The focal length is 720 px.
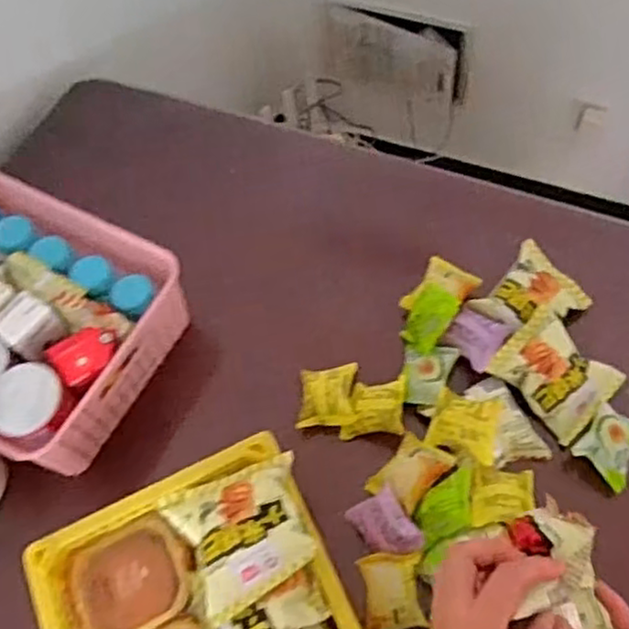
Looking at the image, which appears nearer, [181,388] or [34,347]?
[34,347]

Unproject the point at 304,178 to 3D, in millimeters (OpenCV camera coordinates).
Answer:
(-13, -180, 941)

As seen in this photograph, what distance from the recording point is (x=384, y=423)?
0.699 metres

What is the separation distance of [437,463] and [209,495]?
215 millimetres

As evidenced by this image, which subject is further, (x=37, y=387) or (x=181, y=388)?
(x=181, y=388)

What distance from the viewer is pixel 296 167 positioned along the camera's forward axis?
93.6 centimetres

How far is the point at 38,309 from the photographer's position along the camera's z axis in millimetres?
692

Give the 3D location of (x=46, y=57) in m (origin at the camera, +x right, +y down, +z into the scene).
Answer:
(-0.382, -0.368, 1.027)

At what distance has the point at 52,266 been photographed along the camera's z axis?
0.754 metres

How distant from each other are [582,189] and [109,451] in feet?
3.518

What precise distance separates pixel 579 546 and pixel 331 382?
318 mm

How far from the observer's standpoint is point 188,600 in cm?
60.4

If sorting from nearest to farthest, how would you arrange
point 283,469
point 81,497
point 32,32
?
point 283,469, point 81,497, point 32,32

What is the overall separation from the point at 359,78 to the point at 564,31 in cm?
41.5

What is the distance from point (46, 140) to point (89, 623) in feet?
1.915

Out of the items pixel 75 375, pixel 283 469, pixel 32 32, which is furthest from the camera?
pixel 32 32

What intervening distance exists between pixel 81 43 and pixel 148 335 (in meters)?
0.564

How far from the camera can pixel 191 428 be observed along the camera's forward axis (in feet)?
2.950

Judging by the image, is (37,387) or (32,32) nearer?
(37,387)

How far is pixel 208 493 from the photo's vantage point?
63.1 centimetres

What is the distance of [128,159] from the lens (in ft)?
2.961

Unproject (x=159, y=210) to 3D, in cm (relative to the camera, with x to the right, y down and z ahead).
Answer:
(-19.4, -13.1, 90.4)

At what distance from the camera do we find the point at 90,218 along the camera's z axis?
2.502ft
